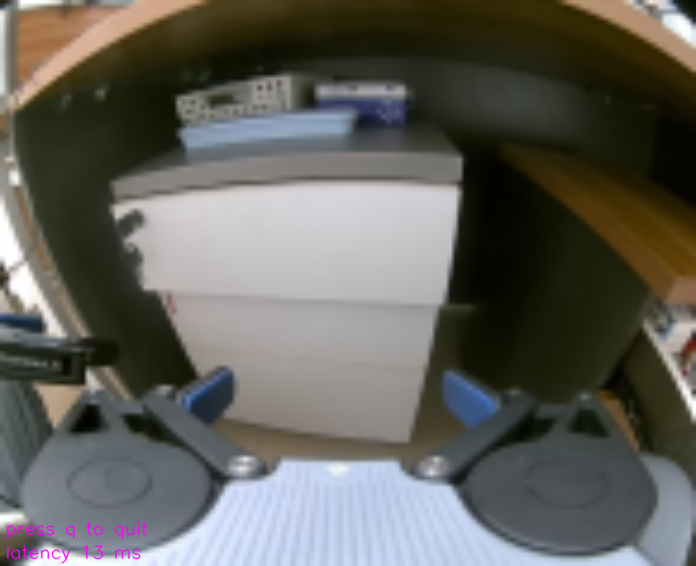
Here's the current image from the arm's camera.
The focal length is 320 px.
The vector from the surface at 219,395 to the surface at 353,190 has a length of 23.5 centimeters.
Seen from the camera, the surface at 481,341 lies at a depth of 65.1 centimeters.
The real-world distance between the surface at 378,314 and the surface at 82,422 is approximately 34.5 centimeters.
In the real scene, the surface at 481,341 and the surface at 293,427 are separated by 43.3 centimeters, point to point.
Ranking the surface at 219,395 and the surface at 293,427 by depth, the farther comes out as the surface at 293,427.
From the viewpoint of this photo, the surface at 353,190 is 29.3 centimeters away.
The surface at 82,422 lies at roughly 6.1 centimeters from the camera.
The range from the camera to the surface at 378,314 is 38.6 centimeters.
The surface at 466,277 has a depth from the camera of 87.3 centimeters.
